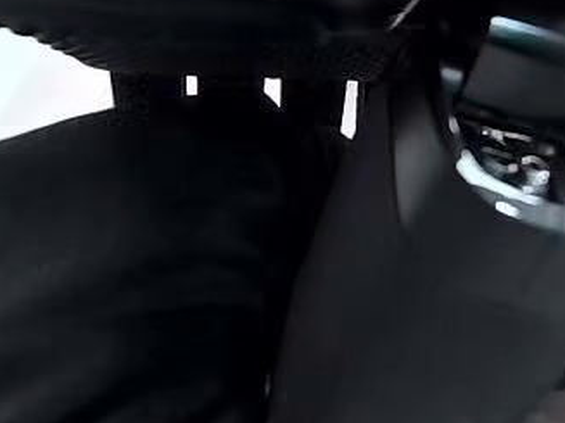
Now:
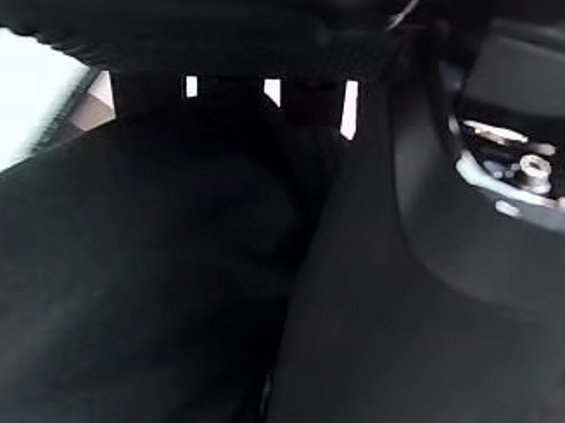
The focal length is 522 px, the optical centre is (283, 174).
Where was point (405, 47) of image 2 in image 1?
on the gripper
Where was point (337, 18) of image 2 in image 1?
on the gripper
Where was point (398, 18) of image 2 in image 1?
on the gripper
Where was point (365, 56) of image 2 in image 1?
on the gripper
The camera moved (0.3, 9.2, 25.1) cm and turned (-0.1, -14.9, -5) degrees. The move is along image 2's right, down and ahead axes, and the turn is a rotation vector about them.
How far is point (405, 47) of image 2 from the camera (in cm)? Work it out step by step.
Same point in image 1: it moves with the camera, so can't triangulate
Depth: about 7.2 cm
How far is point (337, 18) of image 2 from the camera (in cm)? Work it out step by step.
Same point in image 1: it moves with the camera, so can't triangulate
Depth: about 6.8 cm
